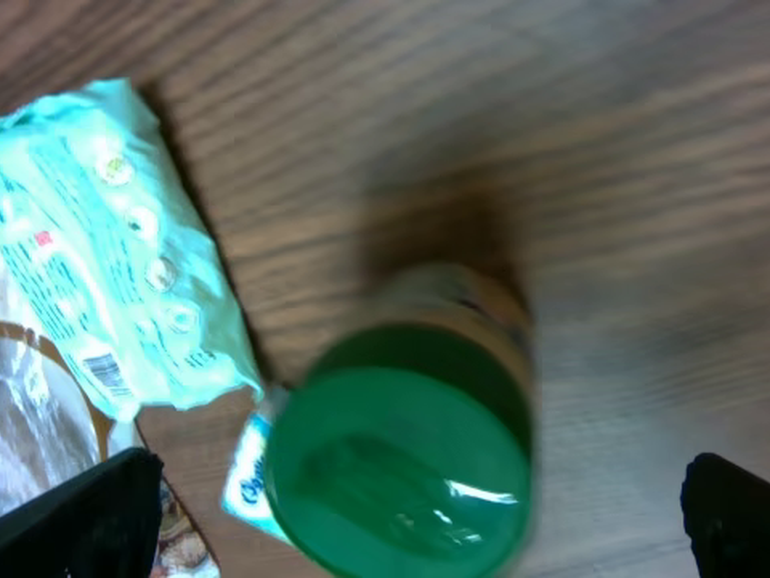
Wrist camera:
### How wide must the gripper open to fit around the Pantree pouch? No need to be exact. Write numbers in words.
seven centimetres

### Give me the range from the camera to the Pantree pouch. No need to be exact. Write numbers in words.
eighteen centimetres

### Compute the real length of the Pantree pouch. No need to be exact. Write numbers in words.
twelve centimetres

